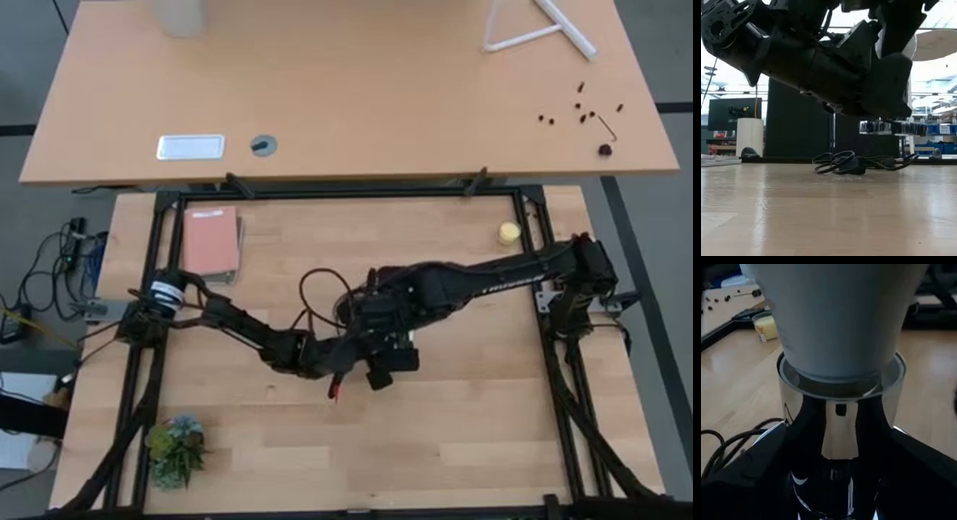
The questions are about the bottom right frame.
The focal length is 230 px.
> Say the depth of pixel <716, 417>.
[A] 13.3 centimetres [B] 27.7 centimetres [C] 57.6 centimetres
B
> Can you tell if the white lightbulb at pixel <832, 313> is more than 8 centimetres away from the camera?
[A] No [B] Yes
A
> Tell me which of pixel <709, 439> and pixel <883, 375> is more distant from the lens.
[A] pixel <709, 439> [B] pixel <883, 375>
A
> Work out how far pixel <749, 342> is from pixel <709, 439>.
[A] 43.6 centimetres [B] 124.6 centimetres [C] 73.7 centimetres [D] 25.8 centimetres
D
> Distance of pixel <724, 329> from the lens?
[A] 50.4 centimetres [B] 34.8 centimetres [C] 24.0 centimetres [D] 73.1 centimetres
A
